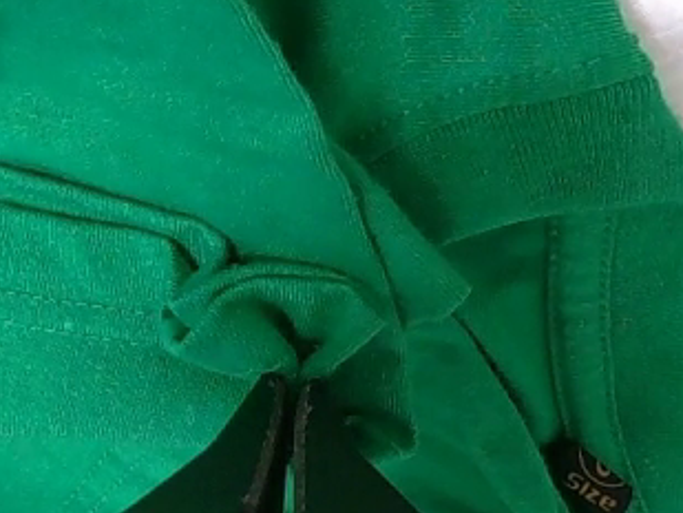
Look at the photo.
Between the spot at pixel [383, 363] and the spot at pixel [626, 51], the object deeper in the scene is the spot at pixel [383, 363].
The spot at pixel [180, 217] has a depth from the camera of 14 centimeters.
In this image, the depth of the green t-shirt at [23, 85] is roughly 14 centimeters.
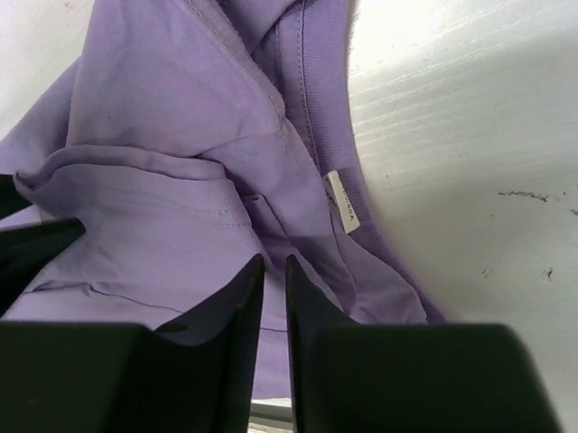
Between the lavender t-shirt at [163, 135] and the spot at pixel [241, 322], the object deeper in the scene is the lavender t-shirt at [163, 135].
The spot at pixel [182, 265] has a depth from the camera of 19 centimeters.
In this image, the depth of the spot at pixel [169, 188] is roughly 16 centimeters.
